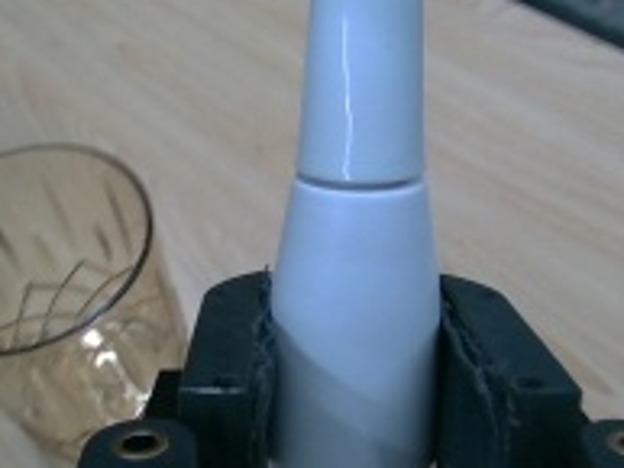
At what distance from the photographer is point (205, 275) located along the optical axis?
318 millimetres

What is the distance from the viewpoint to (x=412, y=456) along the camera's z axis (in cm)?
9.1

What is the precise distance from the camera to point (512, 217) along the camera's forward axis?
1.086ft

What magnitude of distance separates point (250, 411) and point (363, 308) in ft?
0.063

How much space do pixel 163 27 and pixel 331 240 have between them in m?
0.379

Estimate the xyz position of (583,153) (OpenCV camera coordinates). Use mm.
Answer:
(134, -39, 355)

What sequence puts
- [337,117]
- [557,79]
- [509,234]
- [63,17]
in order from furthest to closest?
[63,17] > [557,79] > [509,234] > [337,117]

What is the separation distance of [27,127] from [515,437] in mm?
362

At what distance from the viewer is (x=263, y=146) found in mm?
365

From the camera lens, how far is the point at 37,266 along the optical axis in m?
0.256

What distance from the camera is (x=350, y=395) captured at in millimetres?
86

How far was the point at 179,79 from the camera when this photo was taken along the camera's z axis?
400 millimetres

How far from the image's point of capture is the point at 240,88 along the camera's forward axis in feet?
1.291

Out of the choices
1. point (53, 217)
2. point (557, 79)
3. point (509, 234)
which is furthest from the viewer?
point (557, 79)

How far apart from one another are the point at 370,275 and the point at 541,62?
35.0 centimetres

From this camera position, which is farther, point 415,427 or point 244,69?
point 244,69

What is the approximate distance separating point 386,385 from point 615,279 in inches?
9.99

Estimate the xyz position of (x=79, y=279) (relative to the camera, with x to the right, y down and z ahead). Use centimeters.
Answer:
(-8.7, 1.7, 26.0)

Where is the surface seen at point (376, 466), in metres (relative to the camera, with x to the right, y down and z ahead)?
(0.008, 0.030, 0.089)

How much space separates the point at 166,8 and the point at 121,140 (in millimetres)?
114

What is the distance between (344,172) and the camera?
8.2 cm

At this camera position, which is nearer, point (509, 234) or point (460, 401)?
point (460, 401)
